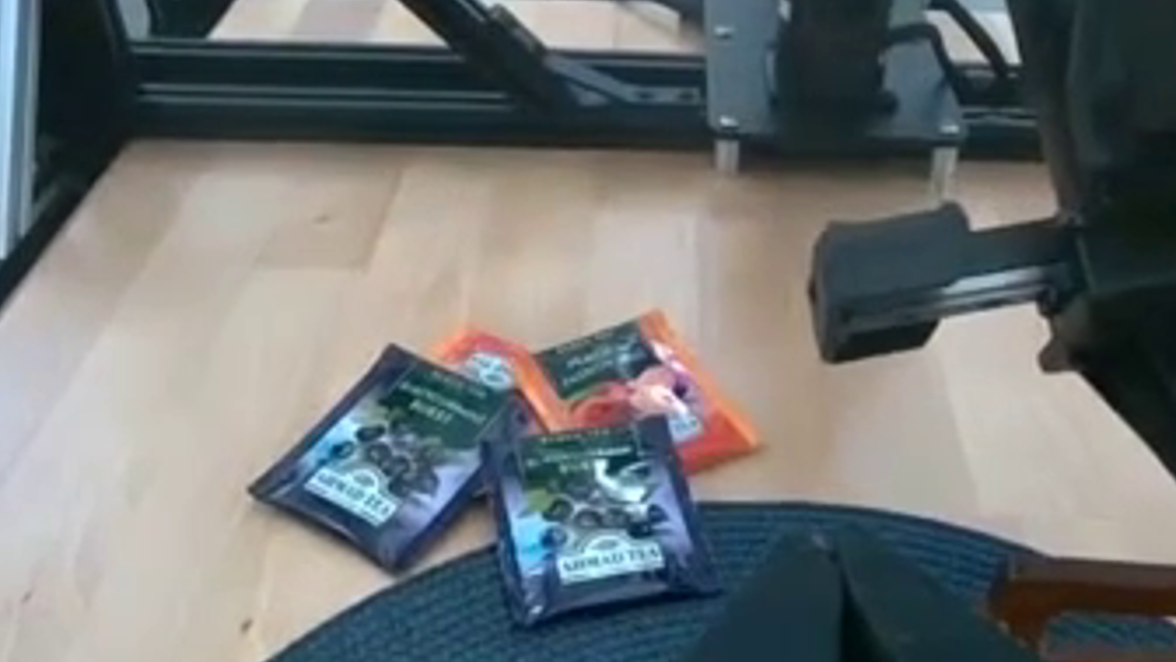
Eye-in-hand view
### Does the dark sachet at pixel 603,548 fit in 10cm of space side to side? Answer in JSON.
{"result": true}

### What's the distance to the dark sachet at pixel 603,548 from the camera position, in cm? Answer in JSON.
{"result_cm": 36.1}

